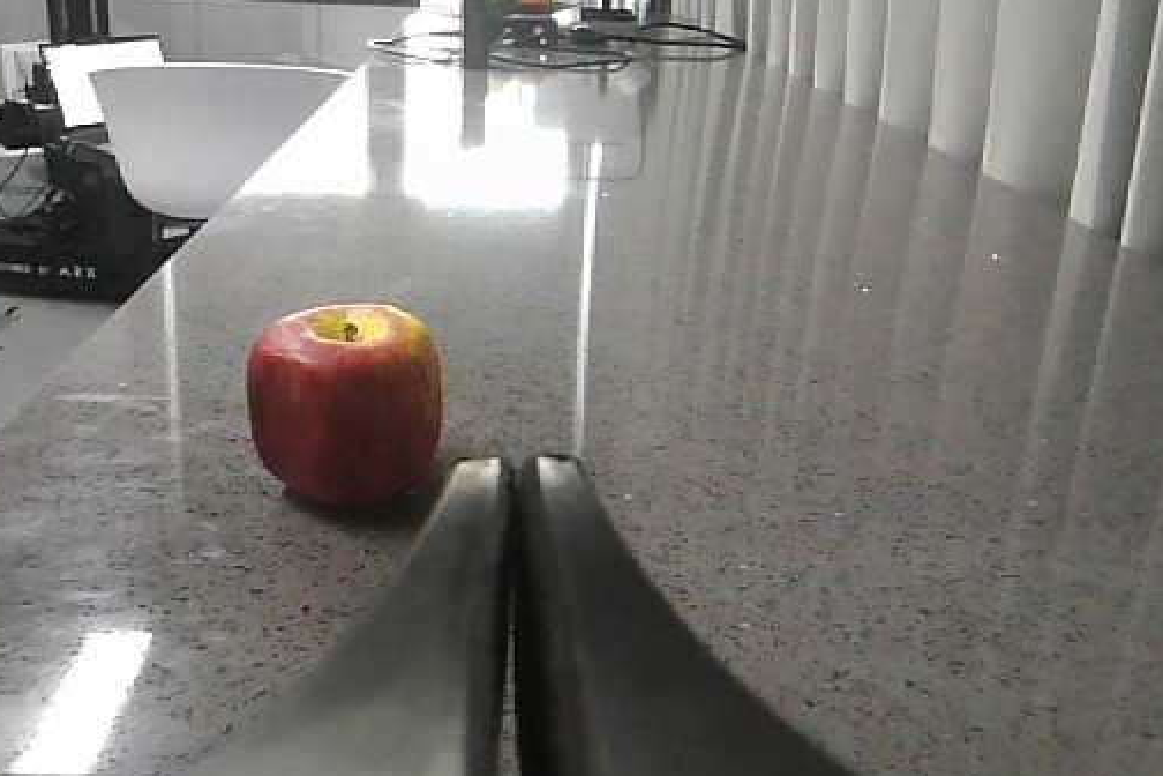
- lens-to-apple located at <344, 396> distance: 399 millimeters.
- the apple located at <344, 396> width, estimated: 72 millimeters.
